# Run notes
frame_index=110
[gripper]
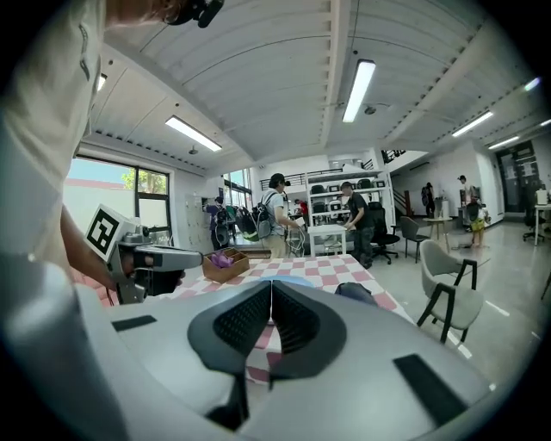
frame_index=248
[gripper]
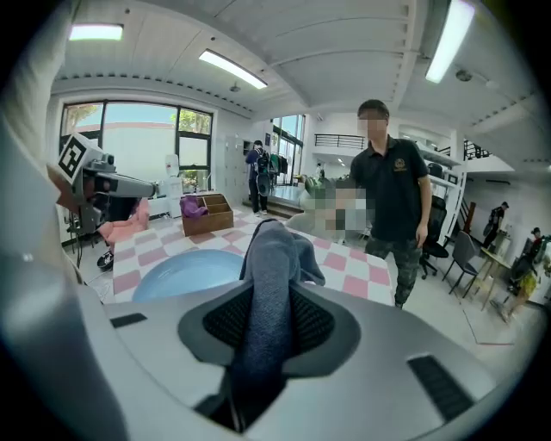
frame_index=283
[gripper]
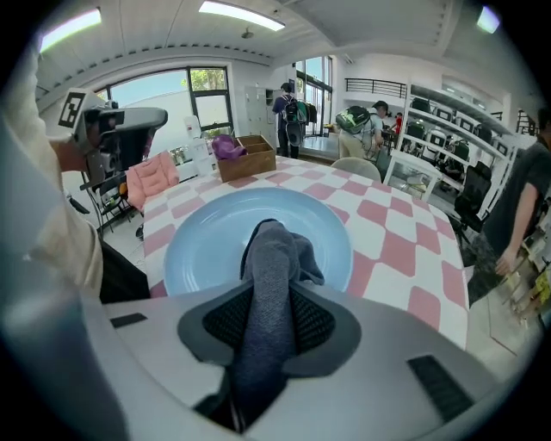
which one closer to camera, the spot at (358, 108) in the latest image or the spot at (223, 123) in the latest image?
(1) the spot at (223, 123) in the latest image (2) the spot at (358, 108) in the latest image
2
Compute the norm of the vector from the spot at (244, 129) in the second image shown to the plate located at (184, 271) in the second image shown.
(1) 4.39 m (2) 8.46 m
1
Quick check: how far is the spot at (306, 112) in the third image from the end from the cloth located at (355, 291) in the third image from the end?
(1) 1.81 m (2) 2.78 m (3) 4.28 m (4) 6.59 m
2
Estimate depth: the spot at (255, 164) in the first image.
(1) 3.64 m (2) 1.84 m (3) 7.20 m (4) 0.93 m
1
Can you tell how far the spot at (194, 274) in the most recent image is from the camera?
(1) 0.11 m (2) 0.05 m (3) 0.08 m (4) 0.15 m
4
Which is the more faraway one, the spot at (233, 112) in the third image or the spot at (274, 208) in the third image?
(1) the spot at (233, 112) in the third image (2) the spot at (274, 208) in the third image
1
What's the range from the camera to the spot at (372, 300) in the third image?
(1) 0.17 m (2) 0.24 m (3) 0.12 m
3
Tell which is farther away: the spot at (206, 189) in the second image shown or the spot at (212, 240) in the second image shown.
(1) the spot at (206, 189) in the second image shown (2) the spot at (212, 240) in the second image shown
1
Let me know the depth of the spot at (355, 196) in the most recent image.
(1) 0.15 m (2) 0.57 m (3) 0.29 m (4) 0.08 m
3
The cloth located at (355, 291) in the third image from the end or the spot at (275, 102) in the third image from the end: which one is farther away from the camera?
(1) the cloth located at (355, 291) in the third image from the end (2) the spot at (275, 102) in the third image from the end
2
